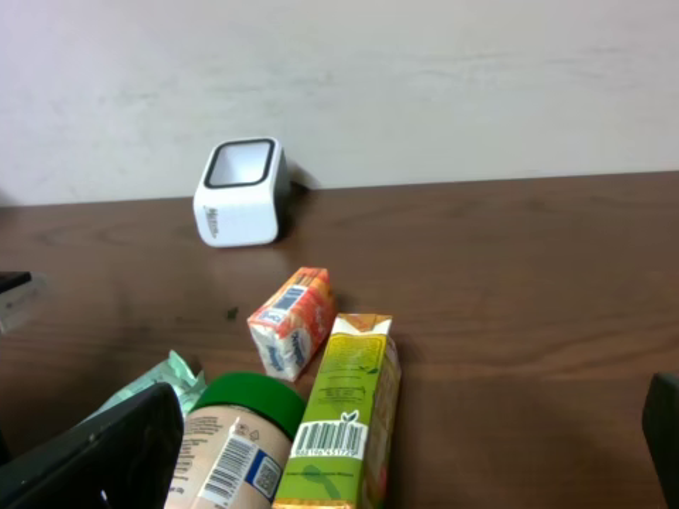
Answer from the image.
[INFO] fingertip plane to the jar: 10 cm
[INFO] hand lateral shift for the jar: Left: 8 cm
